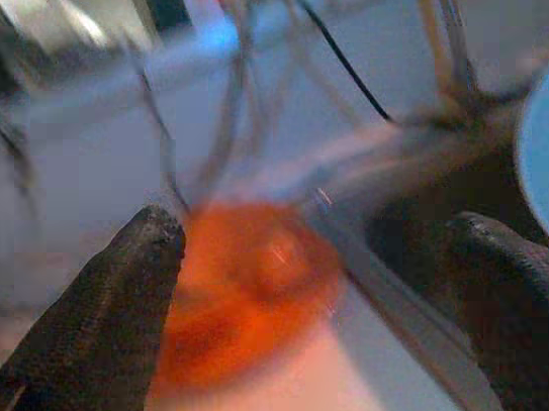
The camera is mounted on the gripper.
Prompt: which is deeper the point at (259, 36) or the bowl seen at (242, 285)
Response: point at (259, 36)

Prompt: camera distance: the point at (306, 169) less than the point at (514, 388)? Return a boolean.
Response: false

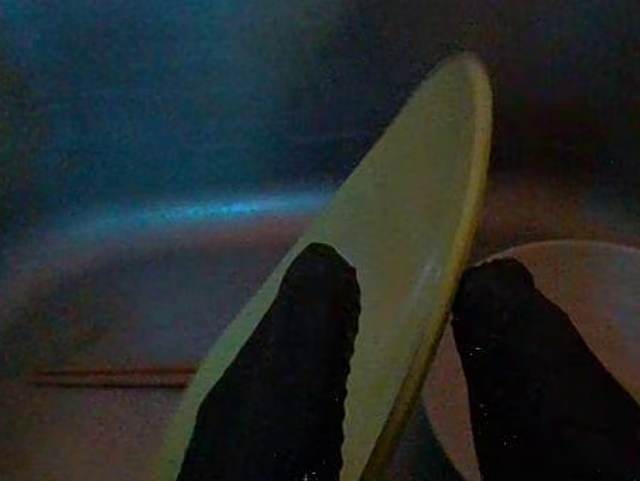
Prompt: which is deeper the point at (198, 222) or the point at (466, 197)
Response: point at (198, 222)

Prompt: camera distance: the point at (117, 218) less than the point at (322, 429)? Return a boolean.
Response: false

